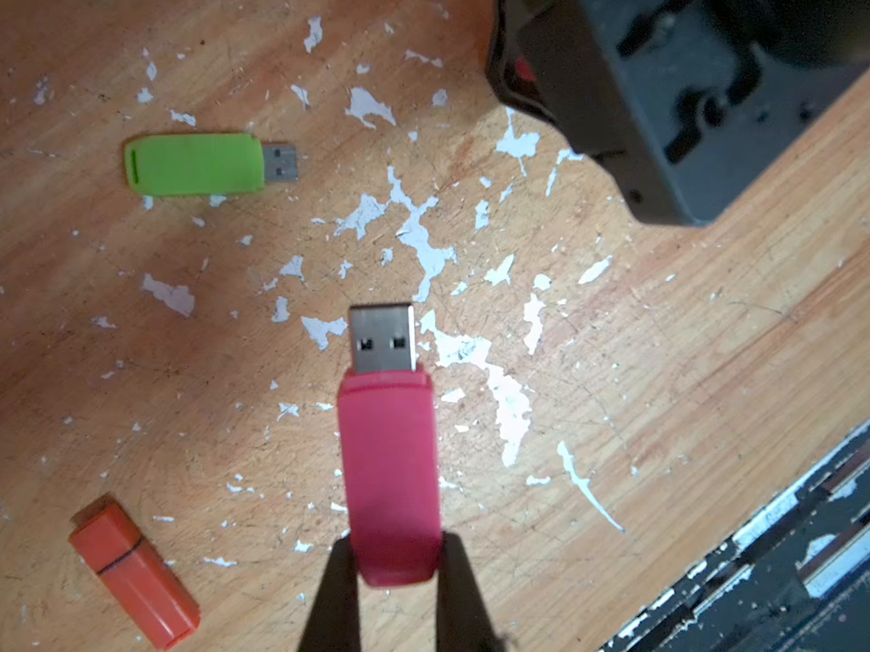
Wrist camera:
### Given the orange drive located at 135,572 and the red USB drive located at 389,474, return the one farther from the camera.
The orange drive.

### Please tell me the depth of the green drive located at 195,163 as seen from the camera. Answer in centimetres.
14.8 cm.

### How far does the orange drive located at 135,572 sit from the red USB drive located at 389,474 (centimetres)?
13.8 cm.

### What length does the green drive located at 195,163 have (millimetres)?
56 mm.

